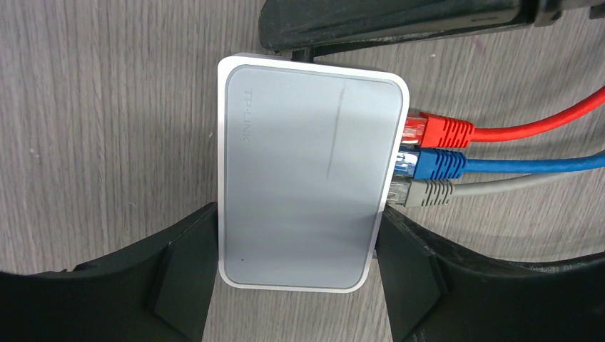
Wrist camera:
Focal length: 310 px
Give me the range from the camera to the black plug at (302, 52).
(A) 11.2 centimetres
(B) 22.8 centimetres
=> (A)
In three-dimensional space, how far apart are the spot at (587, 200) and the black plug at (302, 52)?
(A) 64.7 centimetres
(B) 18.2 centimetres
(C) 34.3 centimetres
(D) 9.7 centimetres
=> (B)
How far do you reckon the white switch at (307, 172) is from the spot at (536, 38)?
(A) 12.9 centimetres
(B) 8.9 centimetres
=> (A)
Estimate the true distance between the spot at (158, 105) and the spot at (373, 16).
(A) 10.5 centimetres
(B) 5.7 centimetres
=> (A)
